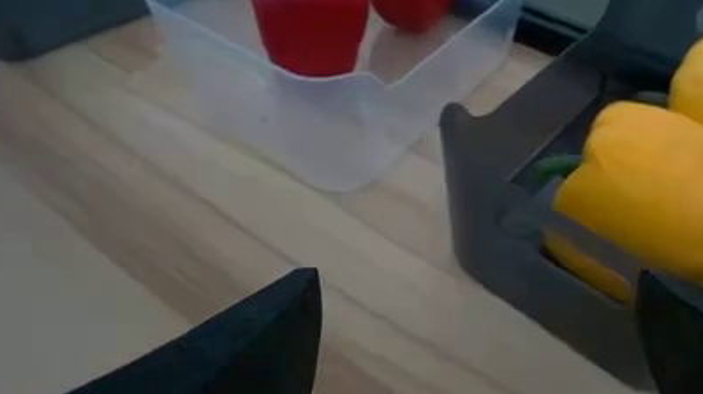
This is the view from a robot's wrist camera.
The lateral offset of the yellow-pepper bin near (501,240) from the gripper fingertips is 1.6 centimeters to the right.
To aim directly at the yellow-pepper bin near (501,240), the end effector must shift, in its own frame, down.
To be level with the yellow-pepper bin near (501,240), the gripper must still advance 11.1 centimeters.
